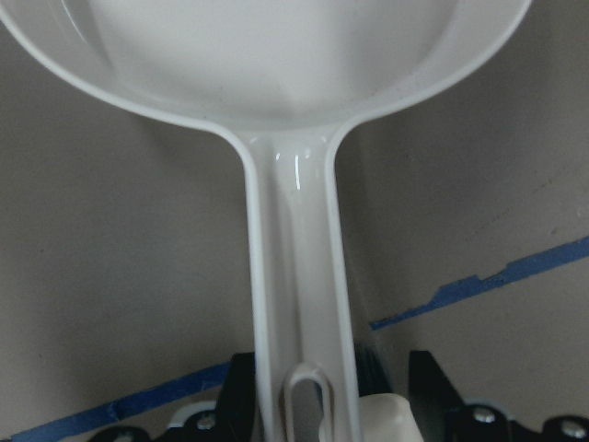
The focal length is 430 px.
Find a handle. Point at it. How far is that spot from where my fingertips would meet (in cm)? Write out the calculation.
Where the fingertips would meet: at (330, 375), depth ≈ 16.0 cm
Handle: at (301, 308), depth ≈ 14.0 cm
Ahead = object depth − fingertip depth = 14.0 − 16.0 = -2.0 cm
Right of the fingertips ≈ -1.1 cm
Down from the fingertips ≈ -2.9 cm
Straight-line distance = √(ahead² + right² + down²) = √((-2.0)² + (-1.1)² + (-2.9)²) = 3.7 cm
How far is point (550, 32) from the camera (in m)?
0.215
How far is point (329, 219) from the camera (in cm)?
14.2
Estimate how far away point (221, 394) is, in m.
0.125
